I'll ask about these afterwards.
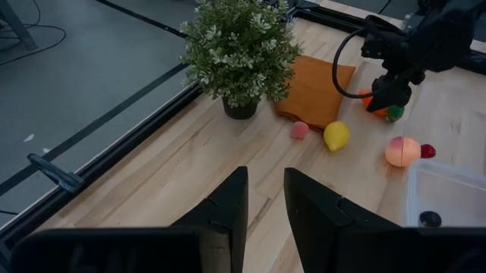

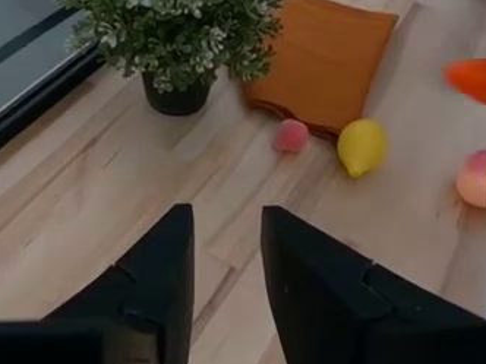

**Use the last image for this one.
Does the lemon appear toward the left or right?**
Right

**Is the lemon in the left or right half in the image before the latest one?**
Right

